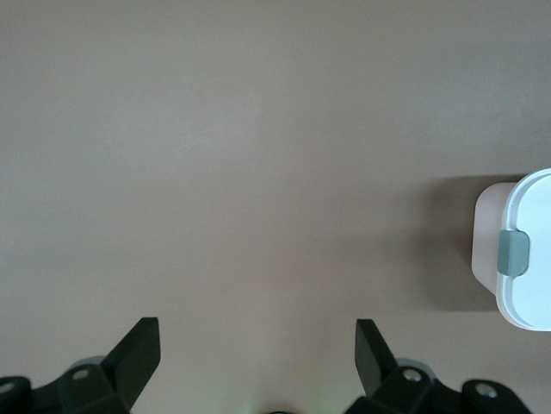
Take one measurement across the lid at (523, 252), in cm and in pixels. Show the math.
Physical span: about 21.8 cm
Edges: (523, 178), (523, 327)
Span in pixels = 327 - 178 = 149 px
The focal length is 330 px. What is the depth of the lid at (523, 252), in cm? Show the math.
Depth = focal length * physical span / span in pixels = 330 * 21.8 / 149 = 48.3 cm
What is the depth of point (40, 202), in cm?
66.3
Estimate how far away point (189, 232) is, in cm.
65.5
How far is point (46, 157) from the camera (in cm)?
64.8
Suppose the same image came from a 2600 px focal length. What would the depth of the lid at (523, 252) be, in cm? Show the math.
Depth = focal length * physical span / span in pixels = 2600 * 21.8 / 149 = 380.4 cm
